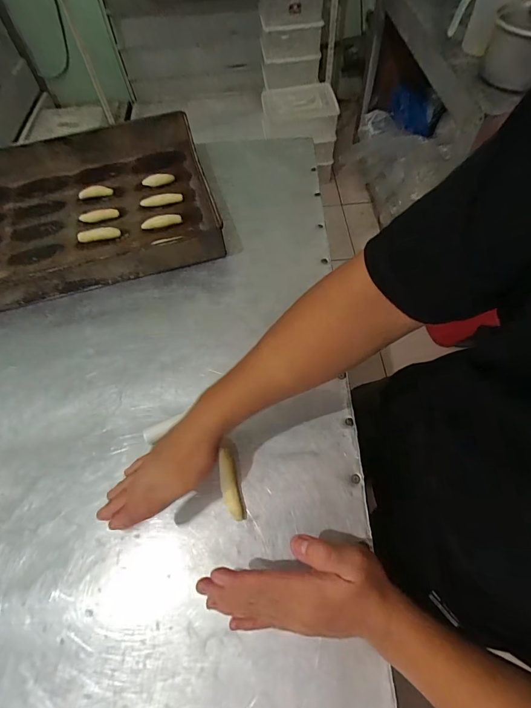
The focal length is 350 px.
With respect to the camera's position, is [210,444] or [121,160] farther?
[121,160]

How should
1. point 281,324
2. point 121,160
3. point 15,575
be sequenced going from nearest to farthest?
point 281,324 → point 15,575 → point 121,160

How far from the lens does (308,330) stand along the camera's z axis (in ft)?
1.00

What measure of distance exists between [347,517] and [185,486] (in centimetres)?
17.8

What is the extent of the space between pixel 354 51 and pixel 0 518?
2376 millimetres

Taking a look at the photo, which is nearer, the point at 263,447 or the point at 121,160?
the point at 263,447

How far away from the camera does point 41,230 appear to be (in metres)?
0.61

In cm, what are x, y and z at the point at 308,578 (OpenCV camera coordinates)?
(3.5, 18.3, 28.6)

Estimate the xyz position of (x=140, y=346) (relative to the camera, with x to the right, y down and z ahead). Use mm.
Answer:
(-174, -10, 486)

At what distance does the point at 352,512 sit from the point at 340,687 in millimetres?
143

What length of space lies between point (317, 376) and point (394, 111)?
197.4 cm

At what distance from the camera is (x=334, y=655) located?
318 mm

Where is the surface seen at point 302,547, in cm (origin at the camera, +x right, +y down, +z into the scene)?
(3.0, 16.0, 28.9)

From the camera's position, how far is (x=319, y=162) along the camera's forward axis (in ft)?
5.84

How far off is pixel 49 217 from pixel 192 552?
60.1 cm

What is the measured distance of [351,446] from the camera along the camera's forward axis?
1.350 ft

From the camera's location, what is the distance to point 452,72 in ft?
3.45

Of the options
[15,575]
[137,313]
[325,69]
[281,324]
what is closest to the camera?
[281,324]

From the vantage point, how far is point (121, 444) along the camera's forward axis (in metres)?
0.42

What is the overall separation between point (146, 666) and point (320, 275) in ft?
1.66

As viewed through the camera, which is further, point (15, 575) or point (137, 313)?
point (137, 313)

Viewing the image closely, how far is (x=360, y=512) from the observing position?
0.38 m

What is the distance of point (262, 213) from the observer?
2.042ft
